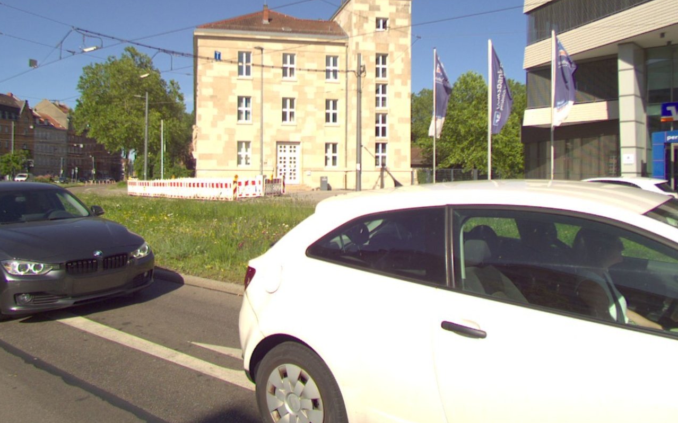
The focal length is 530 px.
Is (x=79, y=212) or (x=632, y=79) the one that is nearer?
(x=79, y=212)

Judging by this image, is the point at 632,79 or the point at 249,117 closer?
the point at 632,79

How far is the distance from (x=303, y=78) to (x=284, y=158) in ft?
21.6

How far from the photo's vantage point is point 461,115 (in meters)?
65.7

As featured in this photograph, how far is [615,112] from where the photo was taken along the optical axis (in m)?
32.1

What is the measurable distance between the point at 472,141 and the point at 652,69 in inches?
1468

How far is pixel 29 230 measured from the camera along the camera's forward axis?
5.54 metres

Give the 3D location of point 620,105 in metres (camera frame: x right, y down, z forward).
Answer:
(16.08, -5.98, 31.93)

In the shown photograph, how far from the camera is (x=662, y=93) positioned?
30.5 metres

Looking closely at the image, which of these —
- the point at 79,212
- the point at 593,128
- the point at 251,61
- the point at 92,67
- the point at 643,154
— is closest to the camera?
the point at 79,212

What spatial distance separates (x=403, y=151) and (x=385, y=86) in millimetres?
5365

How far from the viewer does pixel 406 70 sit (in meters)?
43.1

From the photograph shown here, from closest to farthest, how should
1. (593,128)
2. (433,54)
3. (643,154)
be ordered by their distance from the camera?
(433,54), (643,154), (593,128)

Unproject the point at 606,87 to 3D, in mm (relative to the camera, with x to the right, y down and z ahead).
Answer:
(15618, -7172, 32487)

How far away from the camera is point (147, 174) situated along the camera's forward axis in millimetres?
48447

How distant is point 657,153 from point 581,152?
22.5ft

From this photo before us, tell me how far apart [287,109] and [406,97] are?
9.69 meters

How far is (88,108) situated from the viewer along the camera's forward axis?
59067 mm

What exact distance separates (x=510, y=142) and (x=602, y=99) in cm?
3291

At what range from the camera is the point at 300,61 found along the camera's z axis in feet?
138

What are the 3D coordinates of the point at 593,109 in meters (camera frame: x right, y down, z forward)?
(15.10, -5.98, 32.94)

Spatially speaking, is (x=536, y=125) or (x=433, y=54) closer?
(x=433, y=54)

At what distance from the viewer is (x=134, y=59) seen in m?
65.3
